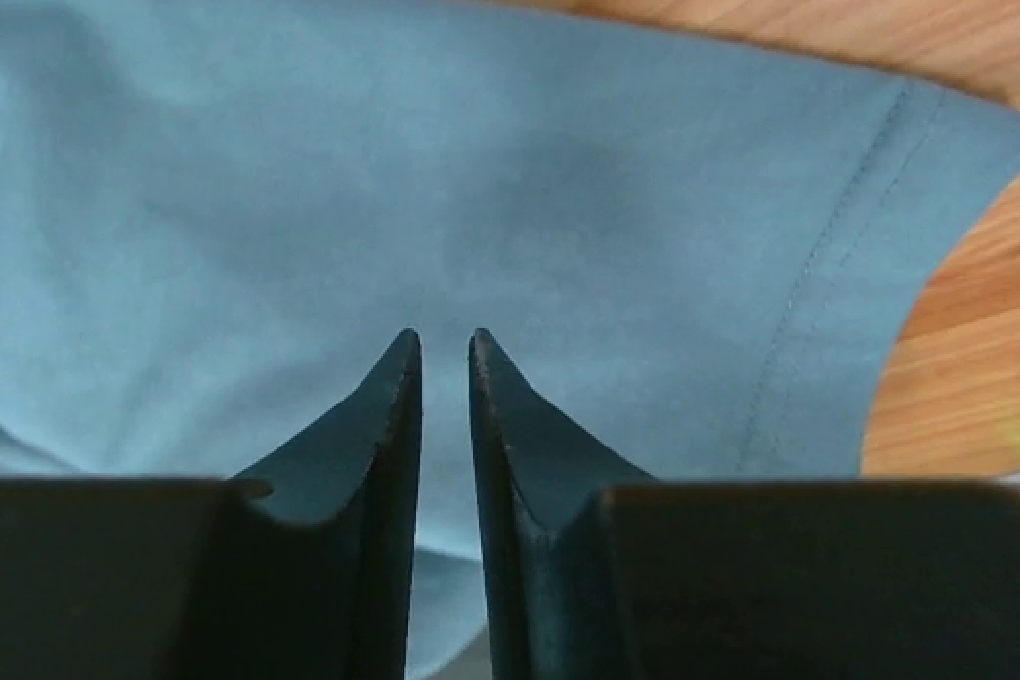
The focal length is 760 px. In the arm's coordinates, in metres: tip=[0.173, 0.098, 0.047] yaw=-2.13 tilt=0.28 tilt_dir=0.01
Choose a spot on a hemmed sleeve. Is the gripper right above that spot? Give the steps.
Hemmed sleeve: at (657, 215)
Spot straight below the gripper: (466, 271)
Gap right in the picture: about 0.039 m
Gap up in the picture: about 0.016 m
Picture right, in the arm's axes = (cos(yaw), sin(yaw)) = (cos(-2.13), sin(-2.13)) = (-0.531, -0.848)
Picture up, in the arm's axes = (-sin(yaw), cos(yaw)) = (0.848, -0.531)
Move = gap right * picture right + gap up * picture up = 0.039 * (-0.531, -0.848) + 0.016 * (0.848, -0.531) = (-0.007, -0.042) m
Target = tip + move = (0.173, 0.098) + (-0.007, -0.042) = (0.166, 0.056) m
Length of the move = sqrt((-0.007)^2 + (-0.042)^2) = 0.043 m
Lined up (within 0.02 m)? 0.043 >= 0.02, so no
